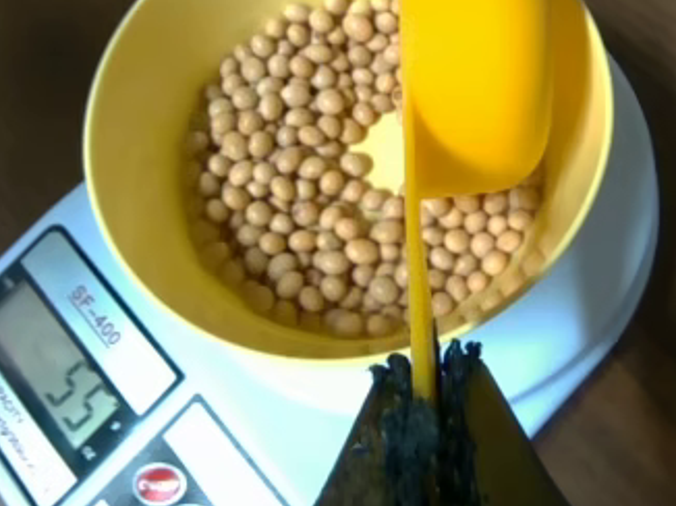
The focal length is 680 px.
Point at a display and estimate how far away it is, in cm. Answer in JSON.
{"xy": [30, 339], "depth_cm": 20.1}
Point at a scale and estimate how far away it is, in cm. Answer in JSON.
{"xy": [154, 444], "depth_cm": 18.7}
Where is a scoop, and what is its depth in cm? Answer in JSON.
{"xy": [475, 104], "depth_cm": 12.8}
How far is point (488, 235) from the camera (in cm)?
16.9
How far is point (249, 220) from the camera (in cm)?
17.3
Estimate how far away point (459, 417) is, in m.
0.077
